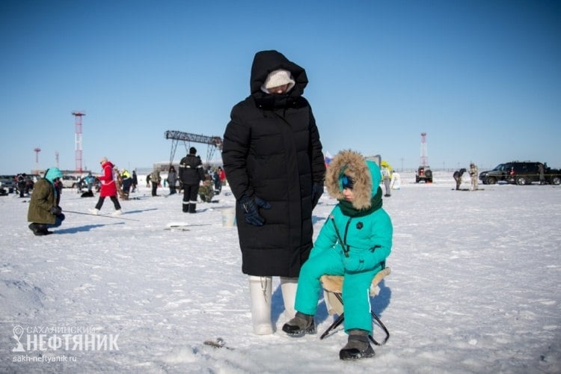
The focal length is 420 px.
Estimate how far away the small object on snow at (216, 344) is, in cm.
283.4
